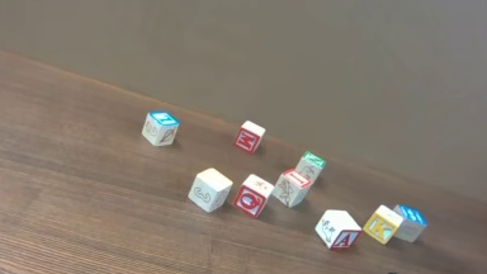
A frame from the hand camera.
Which way in the image, up or down, should the robot move the shell-and-W cube seen at (160, 128) to put it at the yellow-faced cube seen at (382, 225)?
a: up
b: down
b

Does the shell-and-W cube seen at (160, 128) measure more than 0.9 in in width?
a: No
b: Yes
b

The yellow-faced cube seen at (382, 225) doesn't move. Which way, right or left, does the shell-and-W cube seen at (160, 128) need to travel in the image to reach it?
a: right
b: left
a

